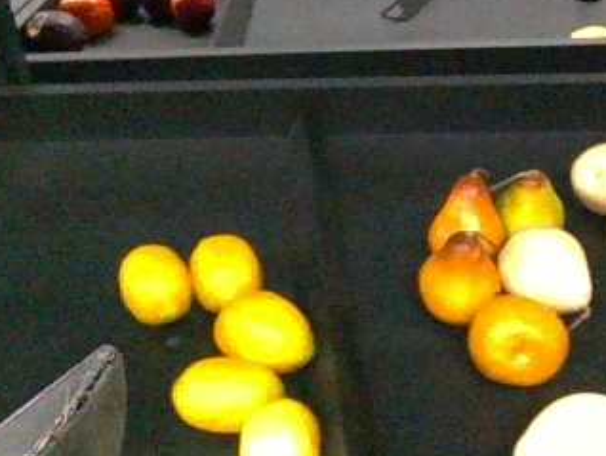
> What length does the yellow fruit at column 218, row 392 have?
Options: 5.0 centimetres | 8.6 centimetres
8.6 centimetres
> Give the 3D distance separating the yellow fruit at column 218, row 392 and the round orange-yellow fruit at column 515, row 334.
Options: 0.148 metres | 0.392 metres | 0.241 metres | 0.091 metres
0.241 metres
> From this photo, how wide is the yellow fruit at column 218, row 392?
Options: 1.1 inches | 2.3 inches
2.3 inches
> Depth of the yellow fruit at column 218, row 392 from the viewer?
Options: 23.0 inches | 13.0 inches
23.0 inches
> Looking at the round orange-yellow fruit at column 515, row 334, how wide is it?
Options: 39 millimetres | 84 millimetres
84 millimetres
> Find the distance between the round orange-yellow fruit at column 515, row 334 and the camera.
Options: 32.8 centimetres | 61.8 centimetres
61.8 centimetres
